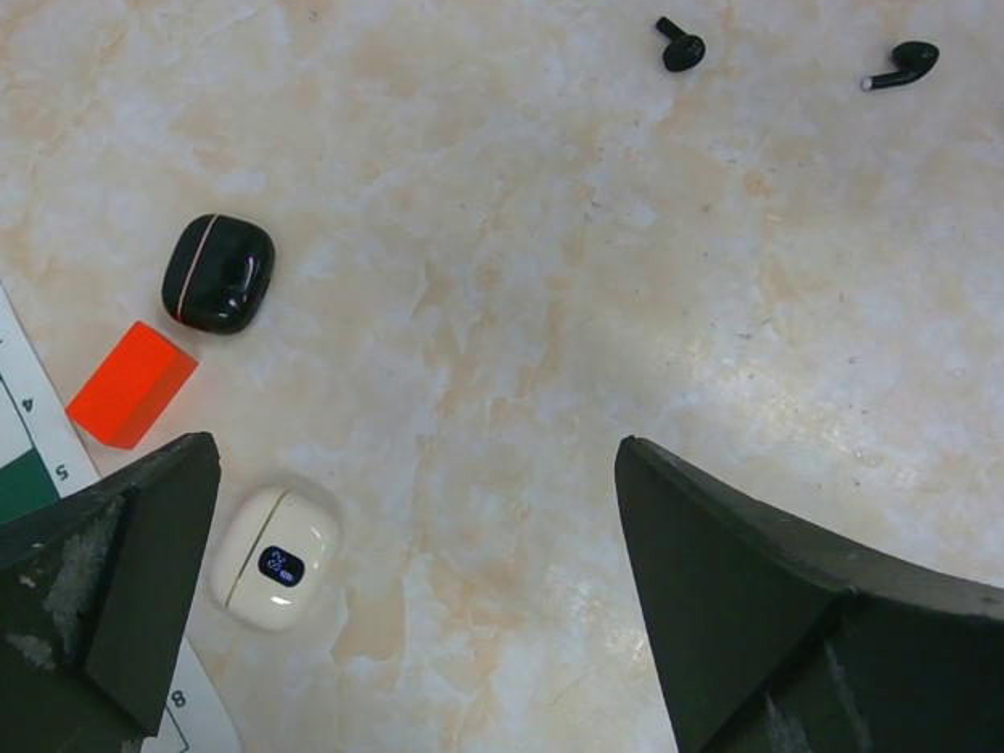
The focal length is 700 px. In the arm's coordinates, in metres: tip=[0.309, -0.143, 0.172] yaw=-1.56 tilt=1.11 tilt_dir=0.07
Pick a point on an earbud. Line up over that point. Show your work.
Earbud: pixel (913, 53)
Where the gripper would land: (450, 498)
Offset right in the picture ≈ 0.216 m
Offset up in the picture ≈ 0.200 m
Picture right, in the arm's axes = (cos(yaw), sin(yaw)) = (cos(-1.56), sin(-1.56)) = (0.011, -1.000)
Picture up, in the arm's axes = (-sin(yaw), cos(yaw)) = (1.000, 0.011)
Move = offset right × picture right + offset up × picture up = 0.216 × (0.011, -1.000) + 0.200 × (1.000, 0.011) = (0.202, -0.214) m
Target = tip + move = (0.309, -0.143) + (0.202, -0.214) = (0.511, -0.357) m
Length of the move = √(0.202² + (-0.214)²) = 0.294 m
Lined up already (within 0.02 m)? 0.294 ≥ 0.02, so no
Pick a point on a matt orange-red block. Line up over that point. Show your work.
Matt orange-red block: pixel (145, 370)
Where the gripper would land: (450, 498)
Offset right in the picture ≈ -0.126 m
Offset up in the picture ≈ 0.051 m
Picture right, in the arm's axes = (cos(yaw), sin(yaw)) = (cos(-1.56), sin(-1.56)) = (0.011, -1.000)
Picture up, in the arm's axes = (-sin(yaw), cos(yaw)) = (1.000, 0.011)
Move = offset right × picture right + offset up × picture up = -0.126 × (0.011, -1.000) + 0.051 × (1.000, 0.011) = (0.050, 0.127) m
Target = tip + move = (0.309, -0.143) + (0.050, 0.127) = (0.359, -0.016) m
Length of the move = √(0.050² + 0.127²) = 0.136 m
Lined up already (within 0.02 m)? 0.136 ≥ 0.02, so no
